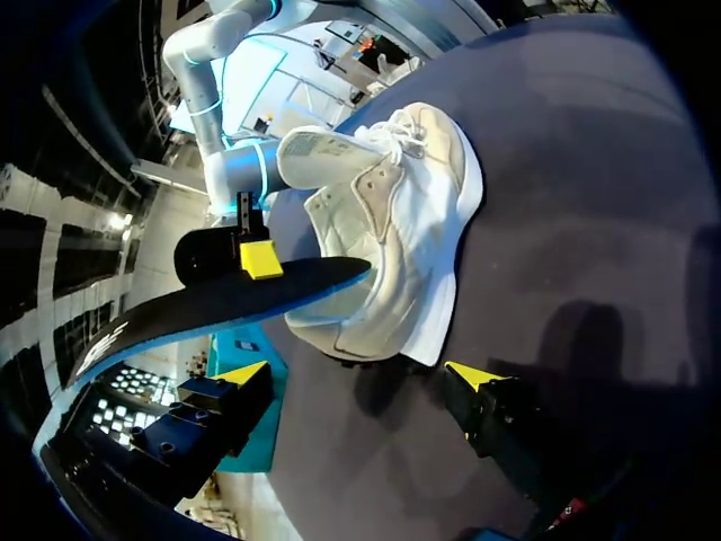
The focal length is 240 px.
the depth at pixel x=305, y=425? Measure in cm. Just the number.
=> 32.4
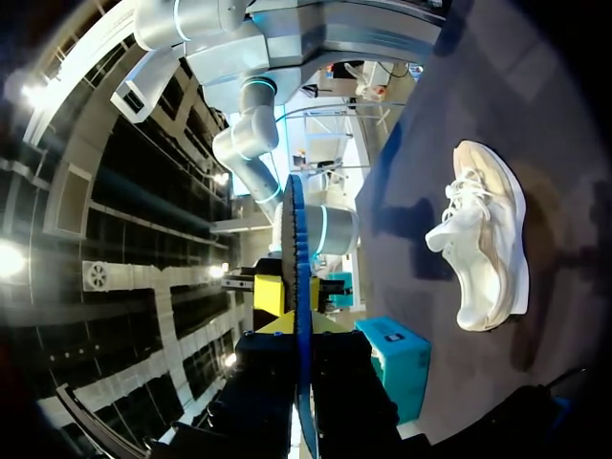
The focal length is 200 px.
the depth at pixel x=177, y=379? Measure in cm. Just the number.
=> 352.0
